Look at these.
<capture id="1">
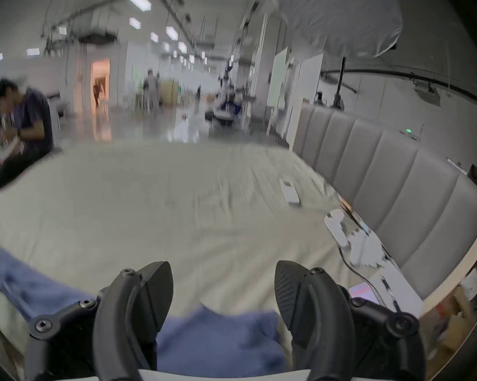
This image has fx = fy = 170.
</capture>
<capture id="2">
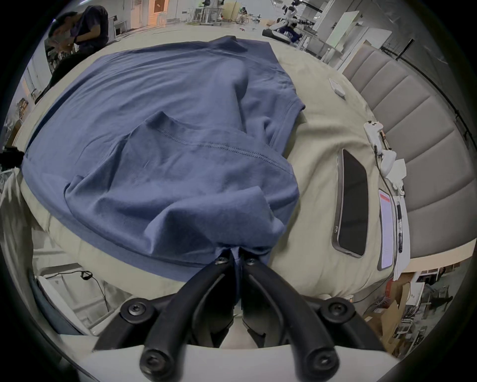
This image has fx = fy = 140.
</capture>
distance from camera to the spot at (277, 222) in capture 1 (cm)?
roughly 46.3 cm
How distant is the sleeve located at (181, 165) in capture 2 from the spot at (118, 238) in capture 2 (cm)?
roughly 8.8 cm
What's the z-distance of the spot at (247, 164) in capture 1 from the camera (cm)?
roughly 78.5 cm
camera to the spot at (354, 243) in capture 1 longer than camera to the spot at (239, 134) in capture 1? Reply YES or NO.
NO
